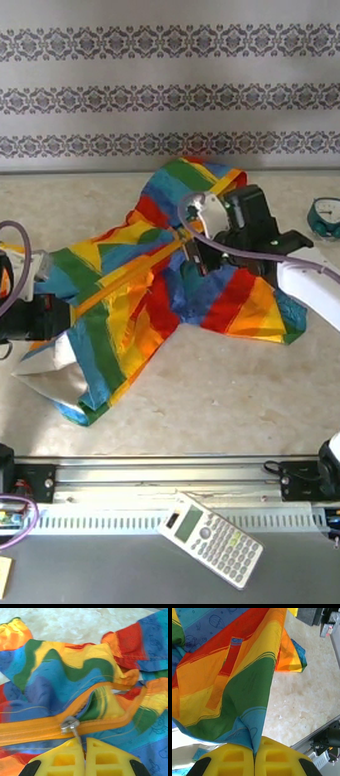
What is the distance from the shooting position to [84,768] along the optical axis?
0.058 metres

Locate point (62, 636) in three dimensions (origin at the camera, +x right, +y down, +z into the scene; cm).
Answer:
(-6.1, -15.6, 38.5)

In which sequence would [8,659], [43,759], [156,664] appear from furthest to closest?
[8,659] → [156,664] → [43,759]

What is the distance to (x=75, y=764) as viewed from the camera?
0.061m

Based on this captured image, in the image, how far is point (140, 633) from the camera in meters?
0.278

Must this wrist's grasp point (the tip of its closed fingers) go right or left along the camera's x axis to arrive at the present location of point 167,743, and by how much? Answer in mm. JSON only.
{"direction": "right", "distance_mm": 126}

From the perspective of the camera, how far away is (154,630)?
0.931ft

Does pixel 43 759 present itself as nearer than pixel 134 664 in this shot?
Yes

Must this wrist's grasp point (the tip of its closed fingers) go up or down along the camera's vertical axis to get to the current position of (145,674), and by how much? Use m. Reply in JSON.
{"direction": "up", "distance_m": 0.070}

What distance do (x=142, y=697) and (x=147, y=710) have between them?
2.5cm

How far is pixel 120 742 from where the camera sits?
0.679ft

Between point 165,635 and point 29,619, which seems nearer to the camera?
point 165,635

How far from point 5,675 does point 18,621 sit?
7.63 inches

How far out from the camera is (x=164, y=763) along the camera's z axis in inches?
7.68

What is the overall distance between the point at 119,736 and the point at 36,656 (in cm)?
24.7

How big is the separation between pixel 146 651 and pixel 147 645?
0.045 ft

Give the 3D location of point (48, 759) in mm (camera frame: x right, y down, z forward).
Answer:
(-17, 32, 64)

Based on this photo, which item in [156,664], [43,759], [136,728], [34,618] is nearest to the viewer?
[43,759]

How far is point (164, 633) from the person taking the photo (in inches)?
11.10

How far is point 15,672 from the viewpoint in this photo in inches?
13.00

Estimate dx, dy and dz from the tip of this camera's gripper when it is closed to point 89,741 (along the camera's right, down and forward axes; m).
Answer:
(0.003, -0.006, -0.010)

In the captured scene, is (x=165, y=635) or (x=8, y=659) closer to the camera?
(x=165, y=635)

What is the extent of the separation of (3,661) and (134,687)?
0.332 m

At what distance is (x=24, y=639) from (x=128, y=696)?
327mm

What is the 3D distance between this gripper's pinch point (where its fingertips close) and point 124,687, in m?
0.184

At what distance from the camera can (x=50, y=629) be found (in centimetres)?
40.6

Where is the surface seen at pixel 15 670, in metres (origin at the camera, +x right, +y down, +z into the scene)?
(-0.166, -0.053, 0.334)
